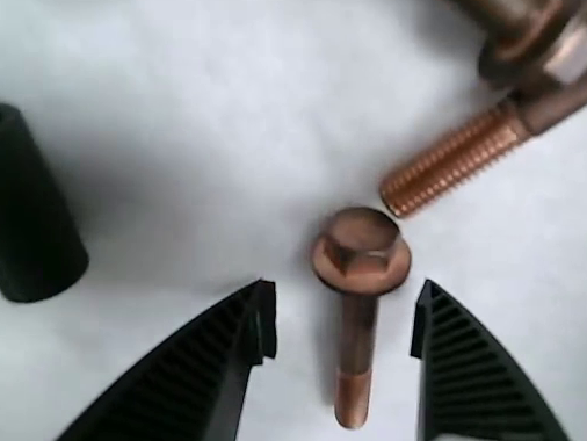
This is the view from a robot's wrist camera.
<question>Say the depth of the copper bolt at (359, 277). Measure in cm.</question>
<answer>11</answer>
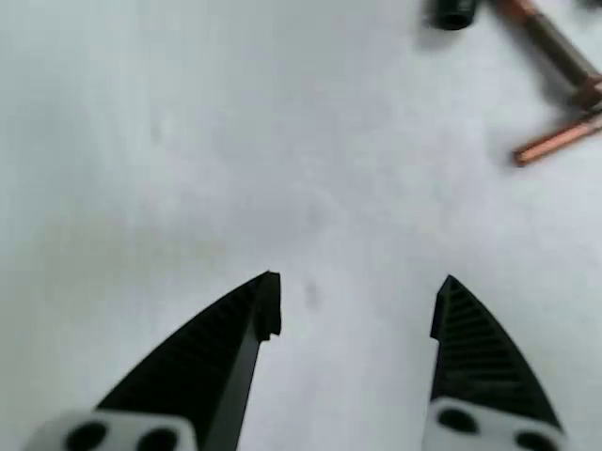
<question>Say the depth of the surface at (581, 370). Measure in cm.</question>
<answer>18</answer>
